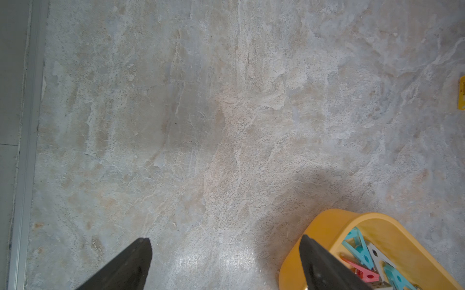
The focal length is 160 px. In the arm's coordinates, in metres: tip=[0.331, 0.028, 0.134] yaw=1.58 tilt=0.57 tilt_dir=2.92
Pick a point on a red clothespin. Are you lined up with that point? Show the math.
Red clothespin: pixel (368, 276)
Going straight down, the gripper lands at: (214, 199)
Gap right in the picture ≈ 0.216 m
Gap up in the picture ≈ -0.103 m
Picture right, in the arm's axes = (cos(yaw), sin(yaw)) = (cos(1.58), sin(1.58)) = (-0.009, 1.000)
Picture up, in the arm's axes = (-sin(yaw), cos(yaw)) = (-1.000, -0.009)
Move = gap right × picture right + gap up × picture up = 0.216 × (-0.009, 1.000) + (-0.103) × (-1.000, -0.009) = (0.101, 0.217) m
New position = tip + move = (0.331, 0.028) + (0.101, 0.217) = (0.432, 0.245) m
Length of the move = √(0.101² + 0.217²) = 0.239 m
Lined up (within 0.02 m)? 0.239 ≥ 0.02, so no
